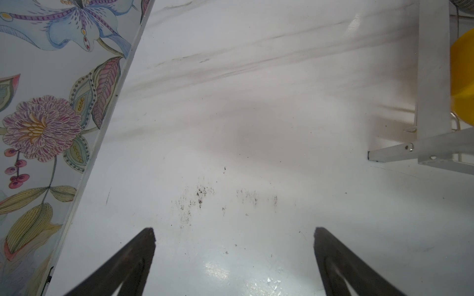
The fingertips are 4.9 inches off the work surface.
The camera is 8.9 inches above the work surface.
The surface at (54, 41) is 2.2 inches above the work surface.
